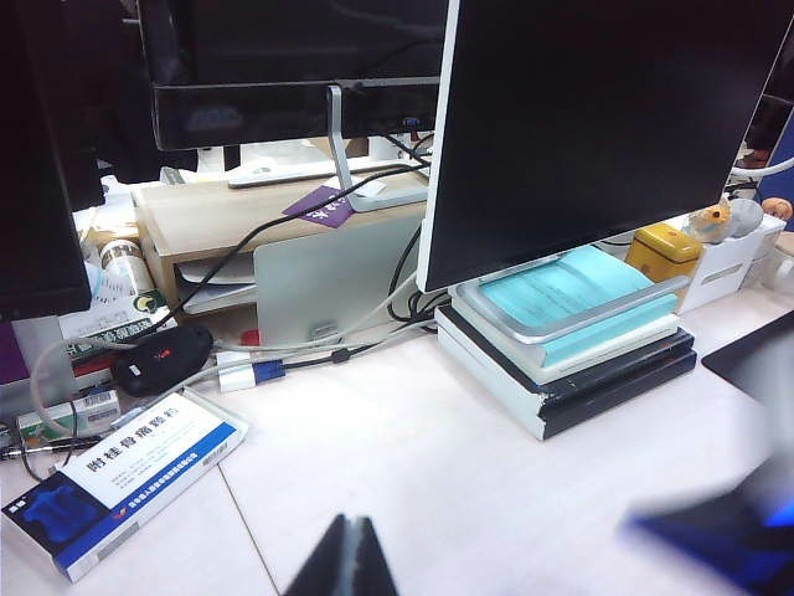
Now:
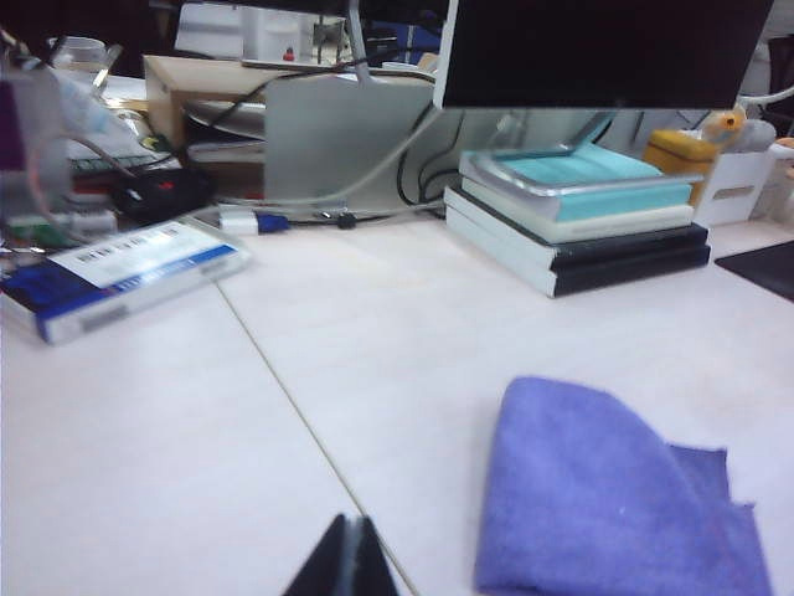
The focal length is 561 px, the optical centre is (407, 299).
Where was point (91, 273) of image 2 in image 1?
[101, 489]
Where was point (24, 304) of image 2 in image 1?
[43, 545]
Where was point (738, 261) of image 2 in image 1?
[726, 357]
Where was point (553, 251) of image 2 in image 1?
[541, 397]
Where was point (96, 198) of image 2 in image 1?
[96, 375]
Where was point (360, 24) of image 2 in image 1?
[342, 143]
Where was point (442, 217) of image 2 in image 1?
[433, 332]
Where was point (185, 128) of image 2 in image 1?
[178, 285]
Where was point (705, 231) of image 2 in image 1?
[690, 338]
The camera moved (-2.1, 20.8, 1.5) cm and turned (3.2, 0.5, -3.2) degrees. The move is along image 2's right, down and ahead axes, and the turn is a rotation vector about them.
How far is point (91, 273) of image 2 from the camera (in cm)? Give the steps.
In image 1: (101, 489)
Lens distortion: small
Without the rotation = (101, 489) rotated by (-3.2, -0.5, 3.2) degrees = (77, 508)
Parallax in y = 508 - 273 = 235 px
Pixels from centre = 508 - 299 = 209 px
Depth = (focal length * move down - pixels from centre * move ahead) / parallax = (561 * 20.8 - 209 * 1.5) / 235 = (11668.8 - 313.5) / 235 = 11355.3 / 235 = 48.3 cm
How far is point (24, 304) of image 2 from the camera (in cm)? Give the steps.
In image 1: (43, 545)
Lens distortion: small
Without the rotation = (43, 545) rotated by (-3.2, -0.5, 3.2) degrees = (12, 563)
Parallax in y = 563 - 304 = 259 px
Pixels from centre = 563 - 299 = 264 px
Depth = (focal length * move down - pixels from centre * move ahead) / parallax = (561 * 20.8 - 264 * 1.5) / 259 = (11668.8 - 396) / 259 = 11272.8 / 259 = 43.5 cm
